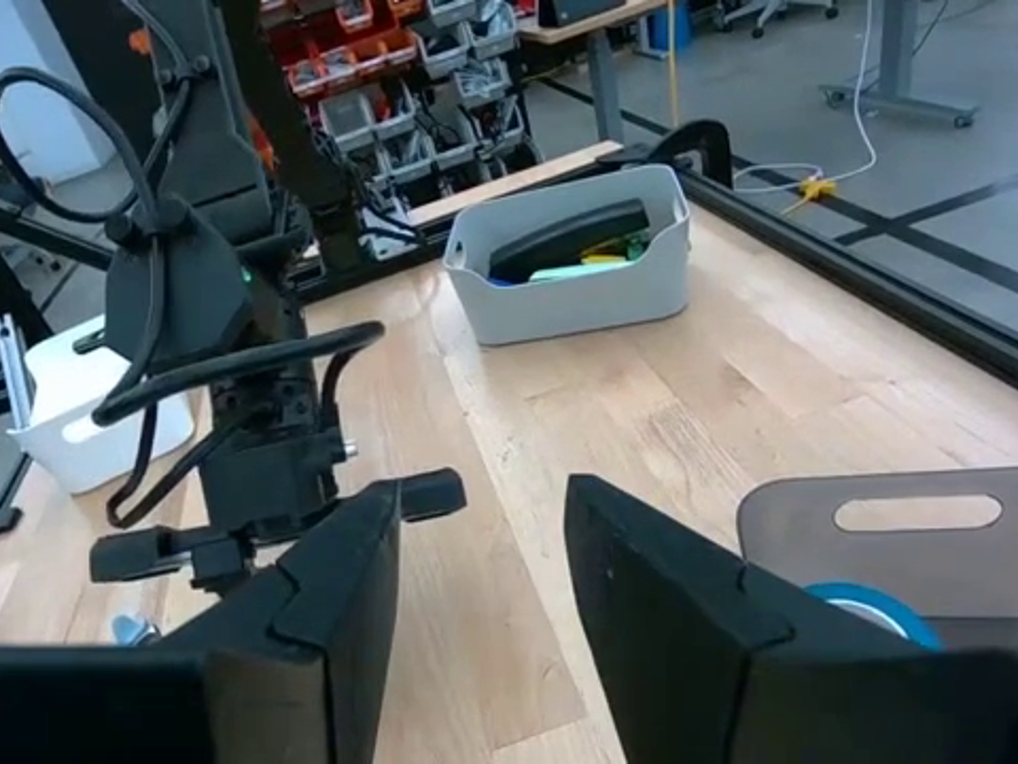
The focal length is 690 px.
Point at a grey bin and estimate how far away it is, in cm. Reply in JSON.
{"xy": [635, 293], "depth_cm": 53.8}
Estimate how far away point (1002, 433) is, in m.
0.369
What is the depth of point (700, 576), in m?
0.071
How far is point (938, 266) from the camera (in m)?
1.886
